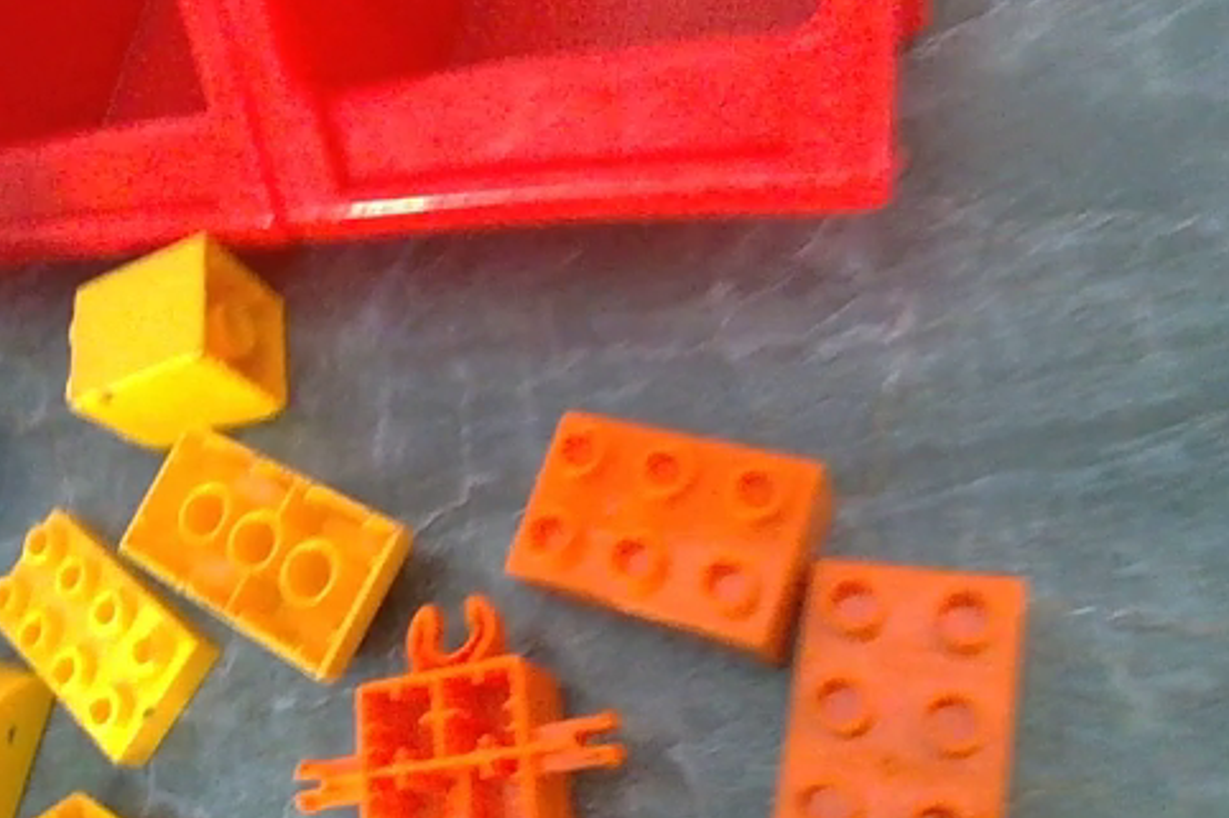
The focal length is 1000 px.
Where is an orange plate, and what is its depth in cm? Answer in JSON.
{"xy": [891, 801], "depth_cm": 14.9}
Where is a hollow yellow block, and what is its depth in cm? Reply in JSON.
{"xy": [177, 332], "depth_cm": 21.7}
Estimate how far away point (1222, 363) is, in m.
0.16
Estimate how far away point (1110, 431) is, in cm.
16.1
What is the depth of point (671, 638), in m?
0.18
